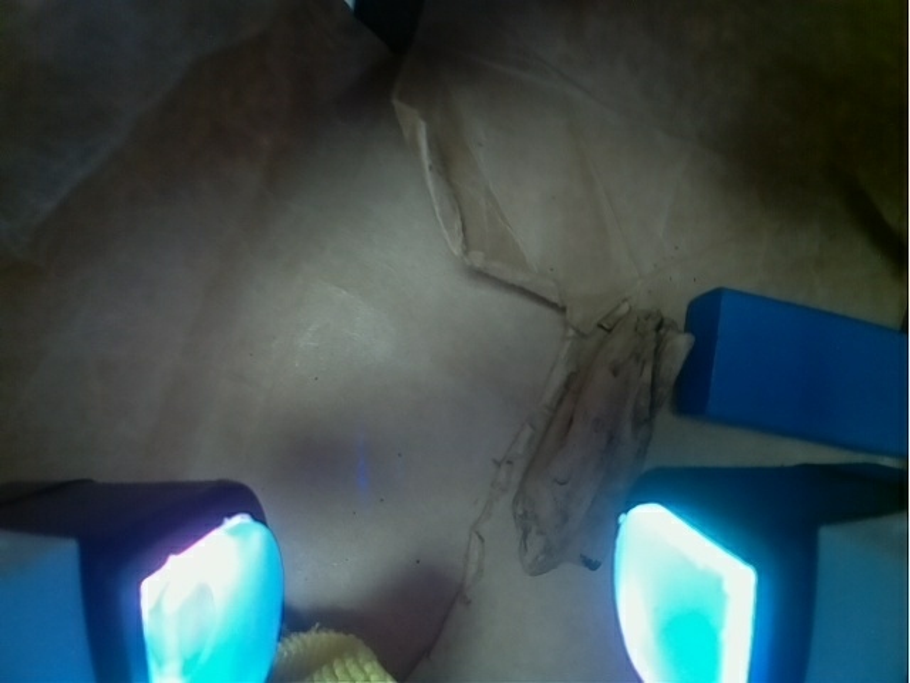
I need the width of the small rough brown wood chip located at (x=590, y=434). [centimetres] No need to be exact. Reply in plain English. 2 cm
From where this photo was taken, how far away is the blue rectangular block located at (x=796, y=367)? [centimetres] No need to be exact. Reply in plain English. 10 cm, roughly.
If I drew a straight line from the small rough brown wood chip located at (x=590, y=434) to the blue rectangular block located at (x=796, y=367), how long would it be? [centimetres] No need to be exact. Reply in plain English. Close to 5 cm.
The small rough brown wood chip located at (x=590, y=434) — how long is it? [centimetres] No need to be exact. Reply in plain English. Around 7 cm, longest side.
